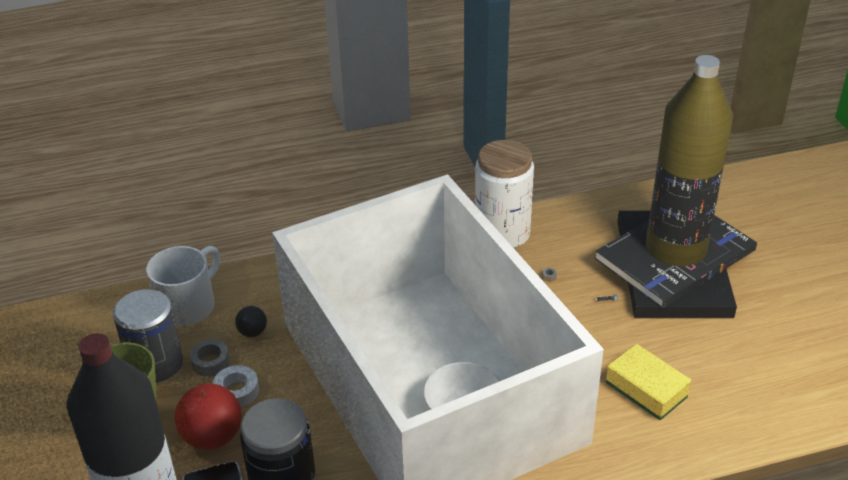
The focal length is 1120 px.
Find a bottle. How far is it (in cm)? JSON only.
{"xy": [689, 168], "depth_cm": 148.2}
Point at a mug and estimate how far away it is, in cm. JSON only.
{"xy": [181, 269], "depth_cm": 161.1}
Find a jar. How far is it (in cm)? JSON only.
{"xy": [506, 188], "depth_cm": 160.3}
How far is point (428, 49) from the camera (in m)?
3.648
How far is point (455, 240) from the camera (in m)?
1.565
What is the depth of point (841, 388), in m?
1.463
